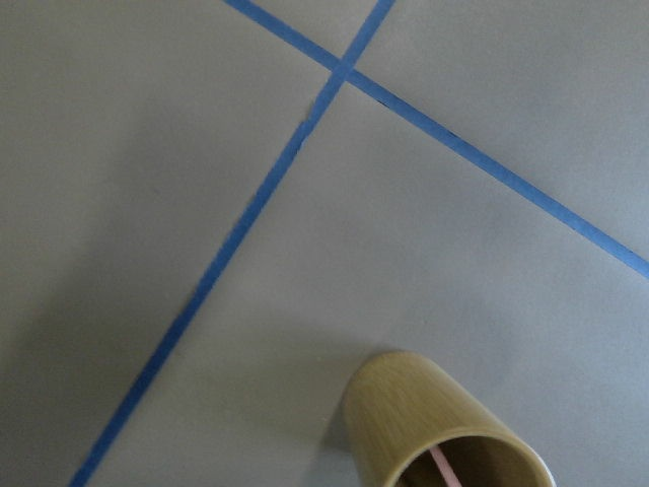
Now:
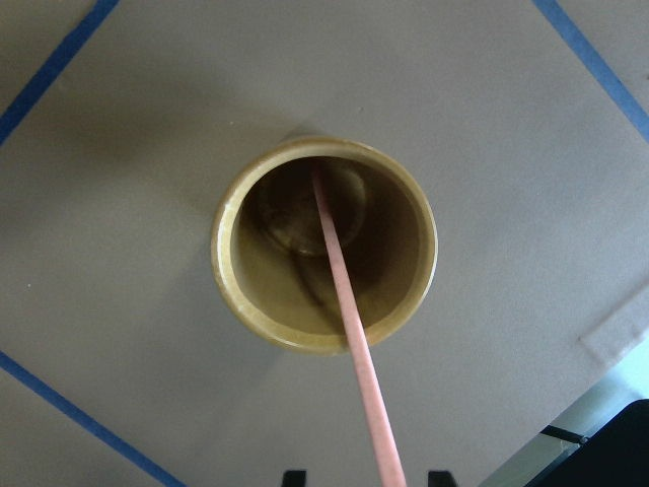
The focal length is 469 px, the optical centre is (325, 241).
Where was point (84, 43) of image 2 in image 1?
[192, 325]
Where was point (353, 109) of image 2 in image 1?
[419, 326]
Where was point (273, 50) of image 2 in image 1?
[344, 295]
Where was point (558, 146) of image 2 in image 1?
[596, 316]
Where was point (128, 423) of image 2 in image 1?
out of view
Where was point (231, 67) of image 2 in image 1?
[313, 316]
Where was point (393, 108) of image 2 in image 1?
[452, 317]
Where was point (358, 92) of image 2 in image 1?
[420, 312]
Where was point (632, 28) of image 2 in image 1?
[627, 212]
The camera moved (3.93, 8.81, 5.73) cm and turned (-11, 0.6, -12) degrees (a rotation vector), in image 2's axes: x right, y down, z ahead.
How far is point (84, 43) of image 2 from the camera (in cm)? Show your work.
Same point in image 1: (192, 325)
Lens distortion: small
With the camera's turn undone = (192, 325) rotated by (11, -0.6, 12) degrees = (183, 205)
Parallax in y = 205 - 43 = 162 px
Pixels from centre = 205 - 241 = -36 px
Depth = (focal length * move down - pixels from centre * move ahead) / parallax = (469 * 8.81 - (-36) * 5.73) / 162 = (4131.89 - (-206.28)) / 162 = 4338.17 / 162 = 26.8 cm
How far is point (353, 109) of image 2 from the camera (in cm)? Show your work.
Same point in image 1: (419, 326)
Lens distortion: small
With the camera's turn undone = (419, 326) rotated by (11, -0.6, 12) degrees = (402, 252)
Parallax in y = 252 - 109 = 143 px
Pixels from centre = 252 - 241 = 11 px
Depth = (focal length * move down - pixels from centre * move ahead) / parallax = (469 * 8.81 - 11 * 5.73) / 143 = (4131.89 - 63.03) / 143 = 4068.86 / 143 = 28.5 cm
